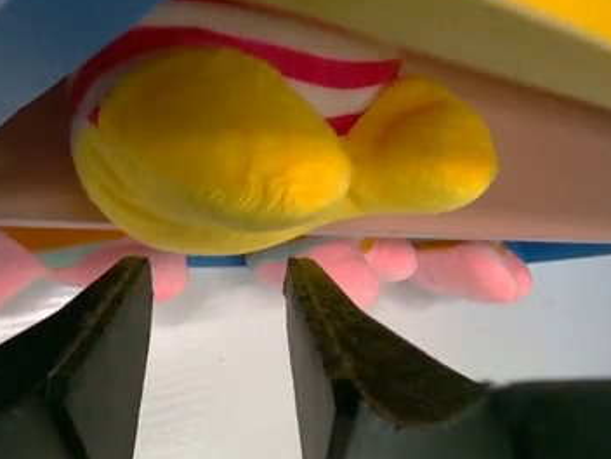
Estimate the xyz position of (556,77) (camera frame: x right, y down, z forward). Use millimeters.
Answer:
(30, -19, 85)

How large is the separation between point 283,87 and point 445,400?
0.068 m

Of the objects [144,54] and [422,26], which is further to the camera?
[144,54]

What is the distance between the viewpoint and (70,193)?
168 millimetres

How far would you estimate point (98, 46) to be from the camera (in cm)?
6.1

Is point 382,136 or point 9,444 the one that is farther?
point 382,136

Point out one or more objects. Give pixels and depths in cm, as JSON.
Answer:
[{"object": "red-striped shirt", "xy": [268, 46], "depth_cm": 13.0}]

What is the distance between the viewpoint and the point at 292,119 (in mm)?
118

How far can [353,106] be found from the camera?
0.486 feet

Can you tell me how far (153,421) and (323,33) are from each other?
247mm

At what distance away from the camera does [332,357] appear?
0.090m

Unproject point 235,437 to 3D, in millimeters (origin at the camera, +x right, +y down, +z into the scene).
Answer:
(-38, 109, 362)

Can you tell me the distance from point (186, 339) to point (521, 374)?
0.315m

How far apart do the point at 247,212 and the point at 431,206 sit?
54mm

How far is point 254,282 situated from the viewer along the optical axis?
1.263 ft

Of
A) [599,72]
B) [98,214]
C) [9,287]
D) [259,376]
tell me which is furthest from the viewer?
[259,376]

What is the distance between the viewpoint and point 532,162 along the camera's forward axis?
0.328 metres

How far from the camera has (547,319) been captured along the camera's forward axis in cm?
59.7
